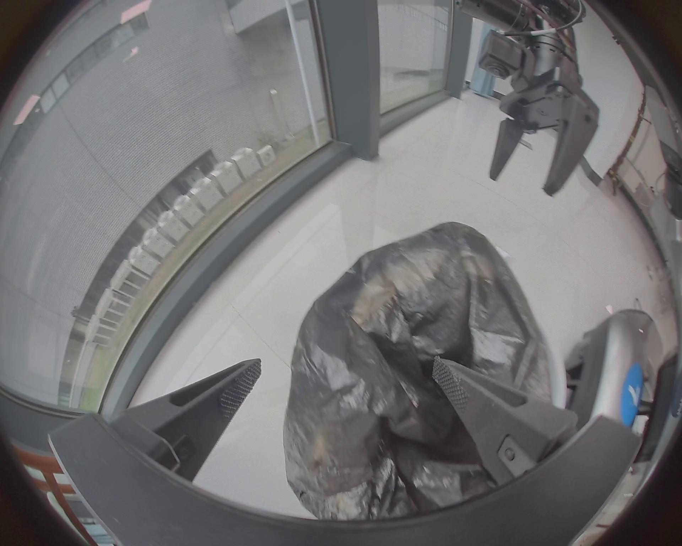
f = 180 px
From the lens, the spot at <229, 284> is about 0.433 m away.
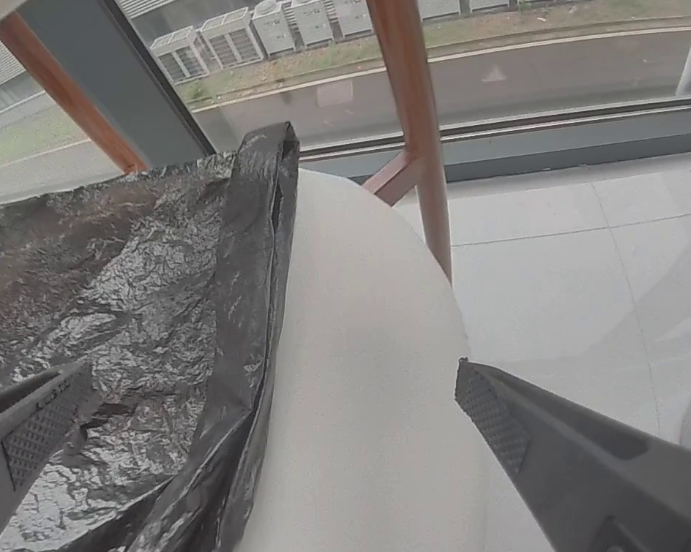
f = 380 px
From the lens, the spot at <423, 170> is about 0.285 m away.
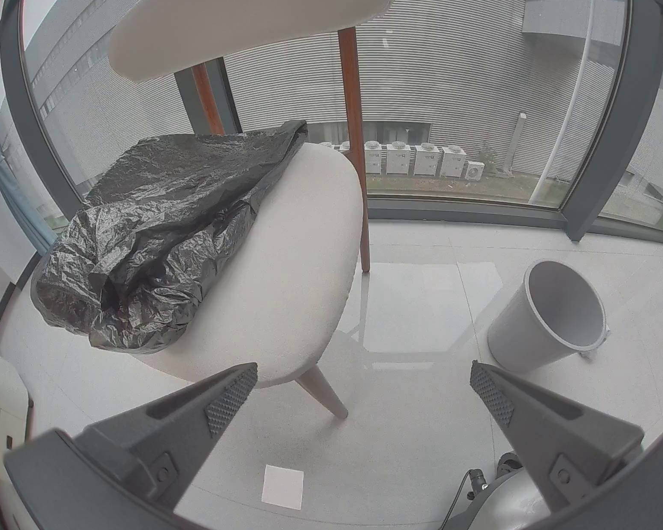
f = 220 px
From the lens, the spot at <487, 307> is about 0.562 m away.
